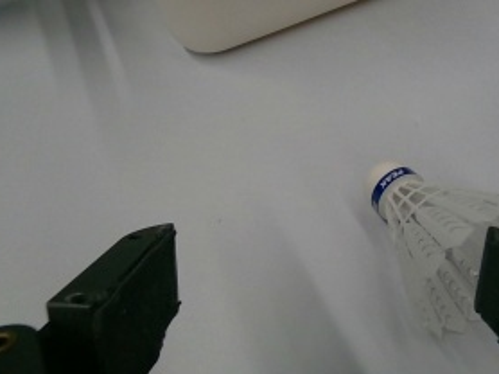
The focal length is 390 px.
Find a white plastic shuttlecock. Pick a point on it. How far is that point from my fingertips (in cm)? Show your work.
Where the fingertips would meet: pixel (319, 238), depth ≈ 11.2 cm
White plastic shuttlecock: pixel (438, 218), depth ≈ 13.9 cm
Ahead = object depth - fingertip depth = 13.9 - 11.2 = 2.7 cm
Right of the fingertips ≈ 4.5 cm
Down from the fingertips ≈ -0.5 cm
Total distance = sqrt(ahead^2 + right^2 + down^2) = sqrt(2.7^2 + 4.5^2 + (-0.5)^2) = 5.3 cm
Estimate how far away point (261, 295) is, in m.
0.18
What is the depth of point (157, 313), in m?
0.09
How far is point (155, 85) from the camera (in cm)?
27.5
